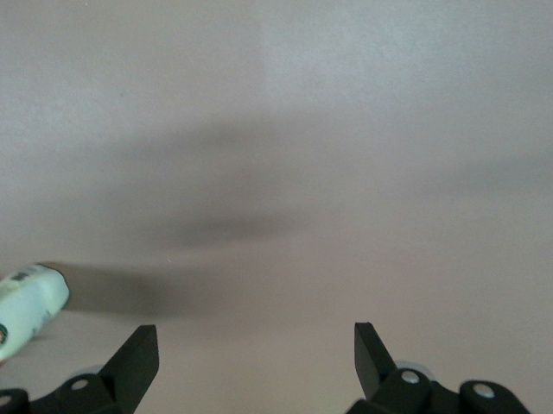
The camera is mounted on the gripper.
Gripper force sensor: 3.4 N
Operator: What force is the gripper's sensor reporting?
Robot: The gripper's force sensor is reporting 3.4 N.
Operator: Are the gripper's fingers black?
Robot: Yes, the gripper's fingers are black.
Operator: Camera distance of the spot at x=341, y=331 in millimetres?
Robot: around 452 millimeters
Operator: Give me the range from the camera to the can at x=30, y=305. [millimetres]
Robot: around 379 millimeters
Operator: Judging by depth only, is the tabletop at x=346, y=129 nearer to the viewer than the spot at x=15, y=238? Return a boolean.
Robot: true
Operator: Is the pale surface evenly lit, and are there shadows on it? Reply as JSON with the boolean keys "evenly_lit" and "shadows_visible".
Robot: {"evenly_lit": false, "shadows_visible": true}
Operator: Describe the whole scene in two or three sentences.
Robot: A wrist or gripper camera looks at a plain, pale surface with soft shadows across it. Two dark gripper fingers reach in from the bottom edge, and a pale mint-coloured object with a rounded end is partly in view at the left edge.
